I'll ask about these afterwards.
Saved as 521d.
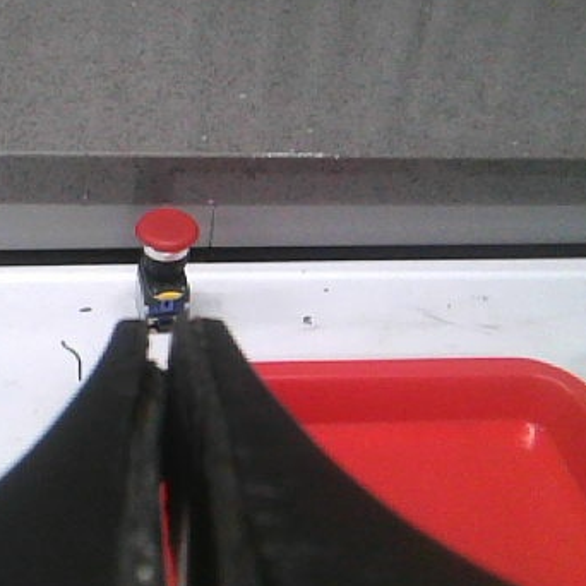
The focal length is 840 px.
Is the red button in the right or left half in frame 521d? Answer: Left
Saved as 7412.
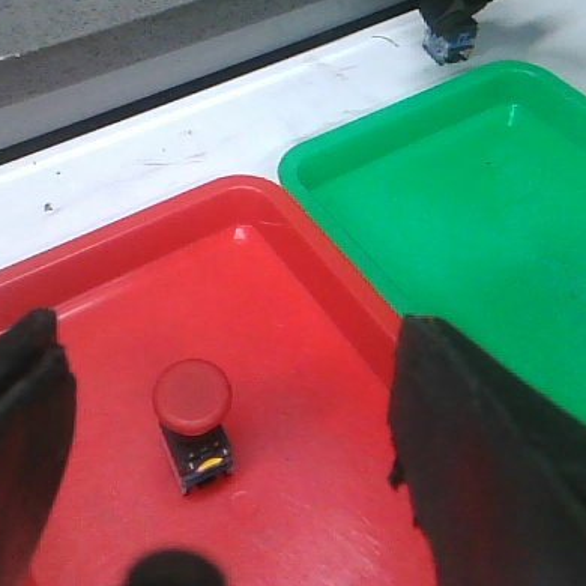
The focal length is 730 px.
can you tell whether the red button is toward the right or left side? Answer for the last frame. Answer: Left
